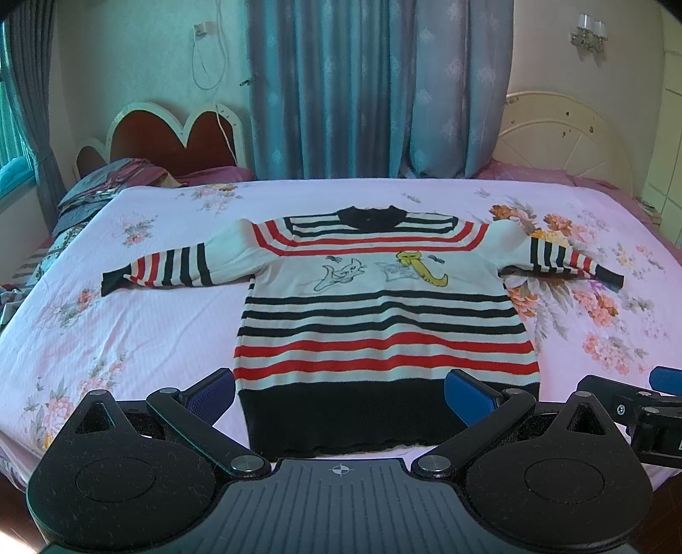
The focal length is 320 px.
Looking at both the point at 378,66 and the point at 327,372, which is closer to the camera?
the point at 327,372

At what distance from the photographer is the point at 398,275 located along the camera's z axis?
0.550 metres

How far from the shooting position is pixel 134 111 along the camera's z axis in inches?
61.72

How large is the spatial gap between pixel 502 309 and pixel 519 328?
1.89 inches

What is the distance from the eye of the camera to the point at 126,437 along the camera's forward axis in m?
0.061

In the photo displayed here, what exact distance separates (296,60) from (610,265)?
1.825 metres

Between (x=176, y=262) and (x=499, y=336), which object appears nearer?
(x=499, y=336)

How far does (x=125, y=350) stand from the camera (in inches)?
16.39

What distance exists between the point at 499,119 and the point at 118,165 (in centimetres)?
236.8

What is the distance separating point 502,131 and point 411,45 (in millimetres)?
824

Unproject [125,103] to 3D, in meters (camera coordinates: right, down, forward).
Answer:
(-1.525, -1.365, 1.559)

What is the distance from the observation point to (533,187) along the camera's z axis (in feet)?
2.935

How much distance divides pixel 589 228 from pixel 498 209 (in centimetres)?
29.5

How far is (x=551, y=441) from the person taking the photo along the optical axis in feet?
0.198

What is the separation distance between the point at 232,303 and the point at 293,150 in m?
1.600

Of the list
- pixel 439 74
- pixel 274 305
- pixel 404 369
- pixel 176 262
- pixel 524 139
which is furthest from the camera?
pixel 524 139

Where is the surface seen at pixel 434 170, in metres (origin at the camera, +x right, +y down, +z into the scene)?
(0.574, -0.769, 1.796)

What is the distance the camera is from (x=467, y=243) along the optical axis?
0.626 metres

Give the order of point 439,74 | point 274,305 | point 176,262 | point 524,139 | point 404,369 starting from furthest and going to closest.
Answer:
point 524,139 > point 439,74 > point 176,262 > point 274,305 > point 404,369

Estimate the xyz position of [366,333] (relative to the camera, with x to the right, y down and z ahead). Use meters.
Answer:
(0.036, 0.053, 0.450)

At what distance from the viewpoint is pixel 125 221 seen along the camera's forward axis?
2.449 feet

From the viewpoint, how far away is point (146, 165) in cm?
156.5

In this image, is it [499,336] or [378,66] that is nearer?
[499,336]
